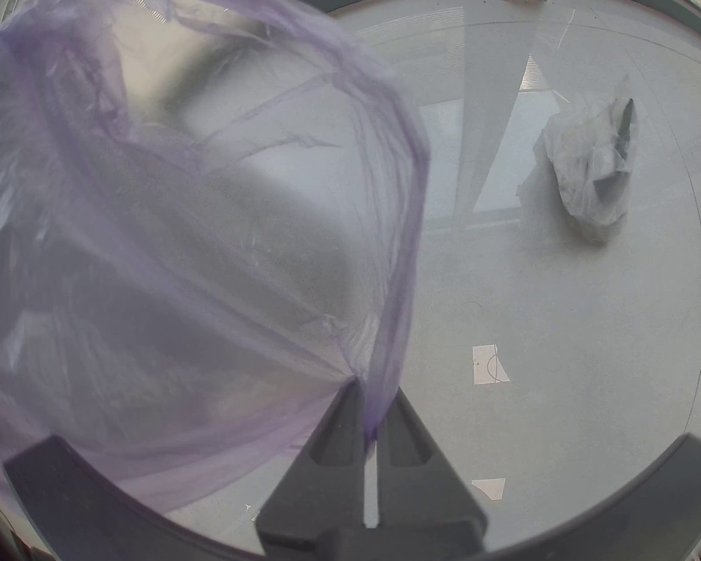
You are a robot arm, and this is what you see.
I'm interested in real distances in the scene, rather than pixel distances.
distance from the spot at 351,152 to the spot at 574,327: 10.2 inches
depth to the spot at 460,449: 7.5 inches
the spot at 479,271 depth (from camera): 7.5 inches
nearer of the spot at 427,112 and the spot at 359,137: the spot at 359,137
point-to-point distance the spot at 427,112–the spot at 460,449: 14.0 inches
the spot at 351,152 z-depth: 6.9 inches
Euclidean the spot at 479,271–the spot at 359,137: 6.3 inches
